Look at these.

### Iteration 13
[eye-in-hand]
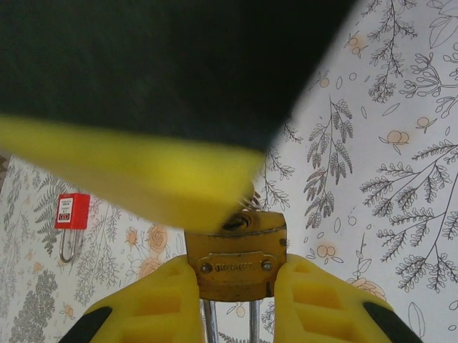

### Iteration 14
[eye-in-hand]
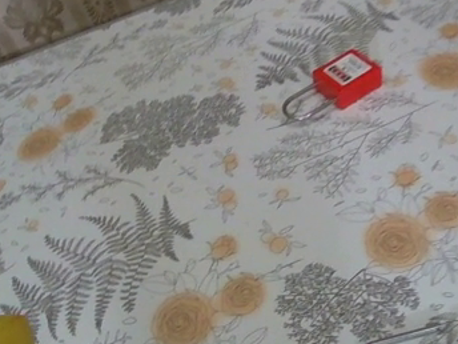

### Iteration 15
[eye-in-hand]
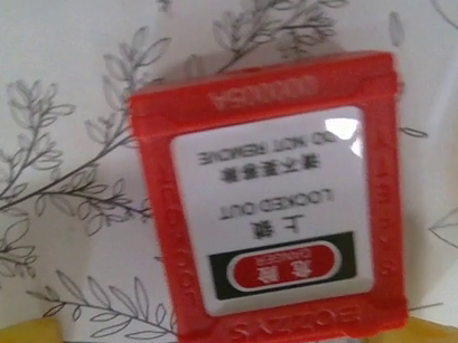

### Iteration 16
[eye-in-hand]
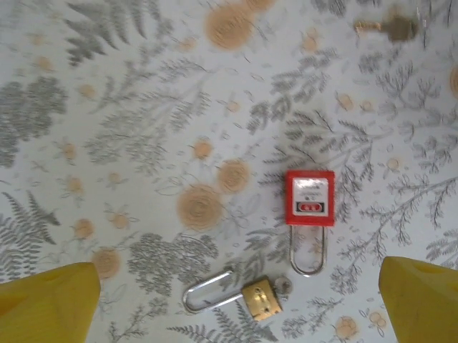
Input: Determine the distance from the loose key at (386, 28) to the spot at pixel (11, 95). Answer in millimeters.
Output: About 373 mm
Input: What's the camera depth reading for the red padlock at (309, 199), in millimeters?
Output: About 225 mm
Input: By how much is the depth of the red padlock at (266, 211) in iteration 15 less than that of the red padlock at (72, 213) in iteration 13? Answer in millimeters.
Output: 277 mm
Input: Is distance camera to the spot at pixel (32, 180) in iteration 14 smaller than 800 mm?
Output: Yes
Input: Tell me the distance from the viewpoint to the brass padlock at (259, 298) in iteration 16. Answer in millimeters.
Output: About 232 mm
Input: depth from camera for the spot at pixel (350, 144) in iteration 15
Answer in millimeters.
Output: About 66 mm
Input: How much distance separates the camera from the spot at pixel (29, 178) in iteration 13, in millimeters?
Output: About 452 mm
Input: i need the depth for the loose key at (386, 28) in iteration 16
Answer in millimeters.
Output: About 246 mm
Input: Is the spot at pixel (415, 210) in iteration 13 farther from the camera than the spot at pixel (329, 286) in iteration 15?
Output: Yes
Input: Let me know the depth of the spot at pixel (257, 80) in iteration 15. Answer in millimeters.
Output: About 63 mm
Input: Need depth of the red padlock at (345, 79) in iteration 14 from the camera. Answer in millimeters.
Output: About 416 mm
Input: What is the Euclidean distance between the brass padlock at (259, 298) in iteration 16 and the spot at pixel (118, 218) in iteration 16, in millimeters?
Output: About 148 mm
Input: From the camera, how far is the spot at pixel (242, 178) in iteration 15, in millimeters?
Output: About 66 mm
